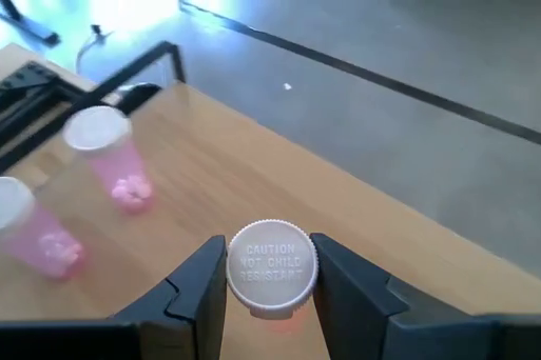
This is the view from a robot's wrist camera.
* **the white cap @ (272, 262) measured width:** 1 inch
* **lens-to-white cap @ (272, 262) distance:** 4 inches
